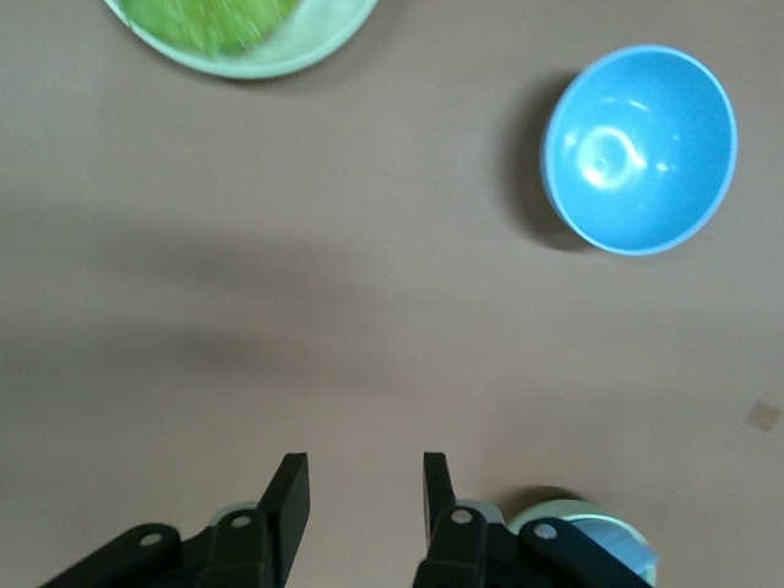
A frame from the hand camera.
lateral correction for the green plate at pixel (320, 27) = left
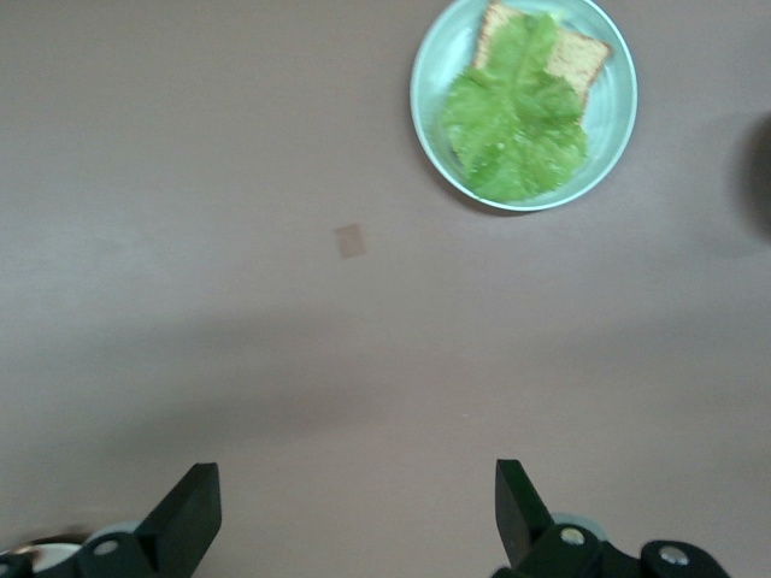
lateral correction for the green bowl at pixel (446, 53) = right
